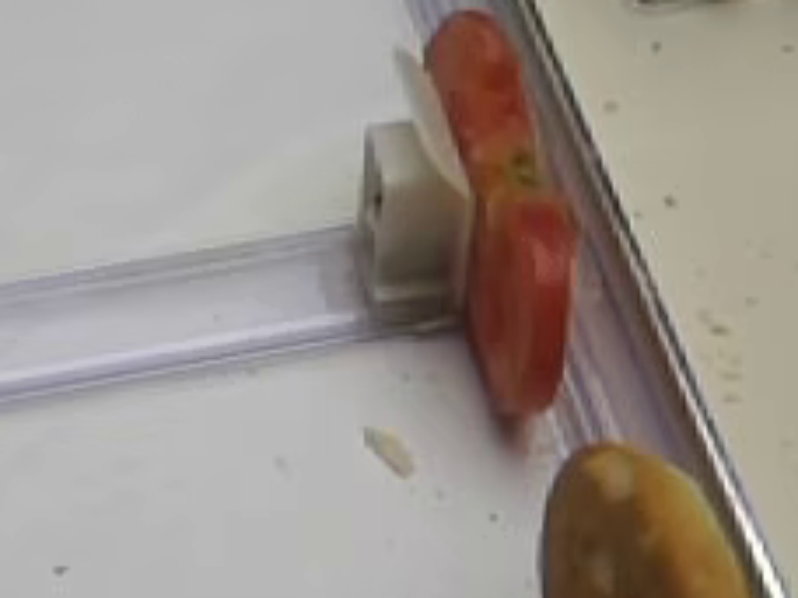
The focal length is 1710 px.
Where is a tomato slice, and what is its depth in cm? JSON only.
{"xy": [523, 250], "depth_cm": 34.9}
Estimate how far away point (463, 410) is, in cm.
39.0
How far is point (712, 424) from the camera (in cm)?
36.2
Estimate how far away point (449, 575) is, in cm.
36.8
